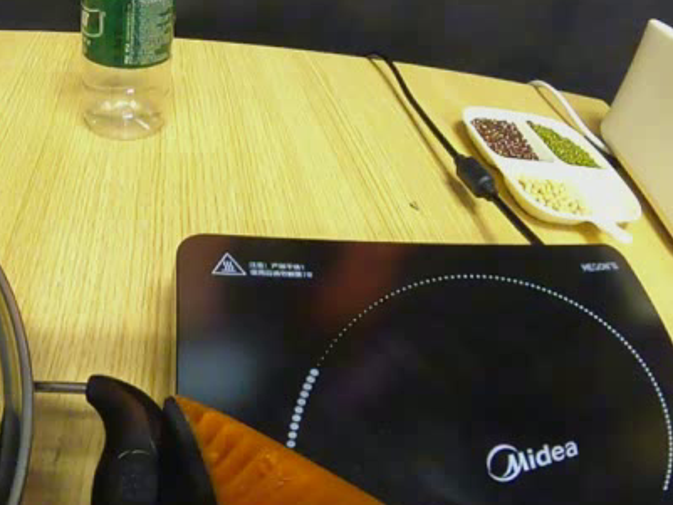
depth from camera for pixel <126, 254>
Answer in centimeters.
Roughly 27.3 cm

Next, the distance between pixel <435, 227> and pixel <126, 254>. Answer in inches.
Roughly 8.1 in

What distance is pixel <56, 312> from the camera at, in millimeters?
Roughly 230 mm

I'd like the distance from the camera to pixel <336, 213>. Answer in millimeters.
Roughly 348 mm

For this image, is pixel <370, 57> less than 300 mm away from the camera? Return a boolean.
False

